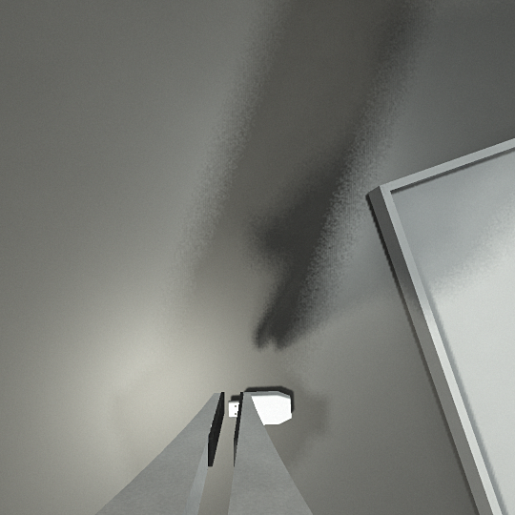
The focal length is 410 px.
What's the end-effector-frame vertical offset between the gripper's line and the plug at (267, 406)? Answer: down by 14 mm
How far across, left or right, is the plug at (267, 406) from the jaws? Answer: right by 14 mm
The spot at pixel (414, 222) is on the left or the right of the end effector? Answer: right
